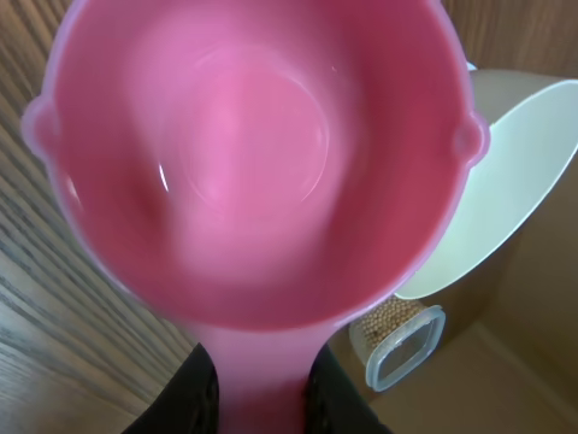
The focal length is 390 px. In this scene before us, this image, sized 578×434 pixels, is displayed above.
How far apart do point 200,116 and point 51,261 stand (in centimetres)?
18.2

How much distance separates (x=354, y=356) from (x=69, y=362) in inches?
17.77

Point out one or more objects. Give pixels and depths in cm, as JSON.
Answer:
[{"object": "pink scoop", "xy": [252, 157], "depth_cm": 9.6}]

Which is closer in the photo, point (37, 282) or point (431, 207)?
point (431, 207)

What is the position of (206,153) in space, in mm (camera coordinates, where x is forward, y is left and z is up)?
(94, 20, 15)

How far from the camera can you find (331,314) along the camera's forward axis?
7.4 cm

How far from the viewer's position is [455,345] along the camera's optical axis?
0.985 m

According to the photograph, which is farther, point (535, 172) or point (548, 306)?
point (548, 306)

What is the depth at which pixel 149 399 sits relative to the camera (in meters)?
0.372

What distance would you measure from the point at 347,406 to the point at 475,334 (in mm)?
1064

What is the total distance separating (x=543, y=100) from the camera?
0.249m

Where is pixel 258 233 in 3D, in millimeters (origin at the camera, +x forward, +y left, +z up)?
(98, 8, -4)

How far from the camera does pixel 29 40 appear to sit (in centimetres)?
15.5

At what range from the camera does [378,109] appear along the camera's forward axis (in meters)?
0.090

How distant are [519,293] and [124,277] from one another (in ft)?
3.007

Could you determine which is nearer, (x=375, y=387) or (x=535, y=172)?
(x=535, y=172)

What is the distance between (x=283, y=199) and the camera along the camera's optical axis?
0.099 metres

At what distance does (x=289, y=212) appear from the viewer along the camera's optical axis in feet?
0.325
